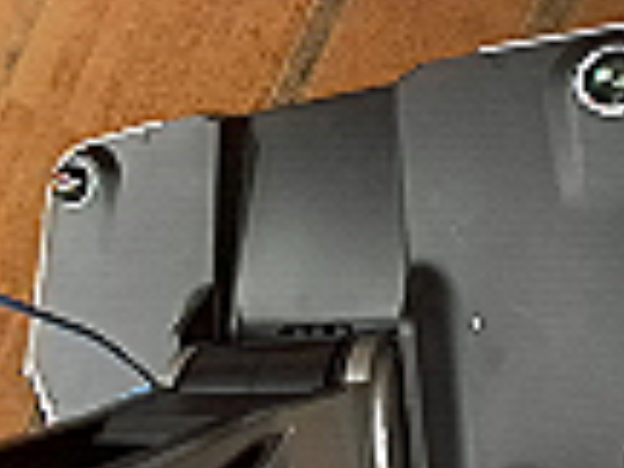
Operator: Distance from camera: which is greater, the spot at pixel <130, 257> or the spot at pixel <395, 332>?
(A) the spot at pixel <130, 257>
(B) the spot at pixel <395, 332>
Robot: A
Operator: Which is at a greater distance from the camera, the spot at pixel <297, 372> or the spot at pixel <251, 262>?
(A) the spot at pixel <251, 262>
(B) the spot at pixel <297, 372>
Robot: A
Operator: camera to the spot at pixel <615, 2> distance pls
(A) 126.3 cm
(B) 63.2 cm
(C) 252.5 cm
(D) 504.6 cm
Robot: B
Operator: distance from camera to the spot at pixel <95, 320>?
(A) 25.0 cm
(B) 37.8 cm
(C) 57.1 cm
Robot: C
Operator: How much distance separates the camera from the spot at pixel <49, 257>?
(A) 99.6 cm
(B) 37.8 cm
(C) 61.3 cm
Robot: C
